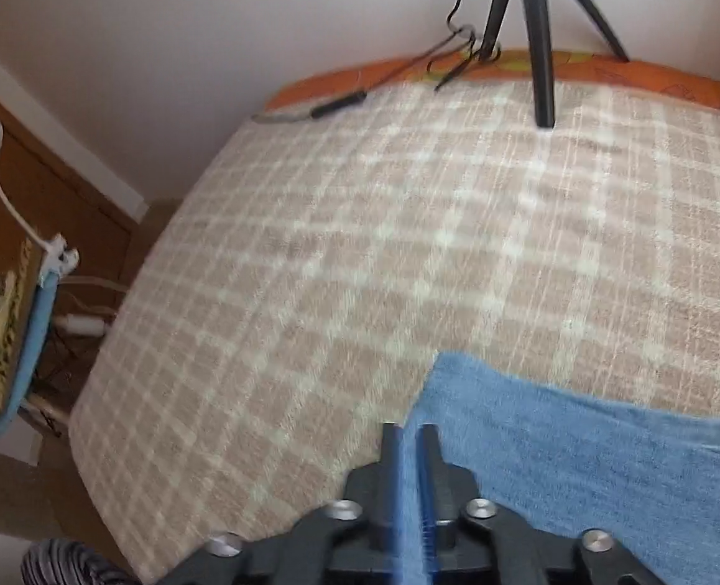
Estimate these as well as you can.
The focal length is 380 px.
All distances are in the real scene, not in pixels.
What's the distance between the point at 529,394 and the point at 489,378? About 2.3cm
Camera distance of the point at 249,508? About 21.9cm
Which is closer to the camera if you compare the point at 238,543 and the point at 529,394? The point at 238,543
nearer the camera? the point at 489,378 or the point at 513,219 The point at 489,378
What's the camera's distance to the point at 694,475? About 11.2cm
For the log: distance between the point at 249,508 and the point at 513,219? About 25.8cm
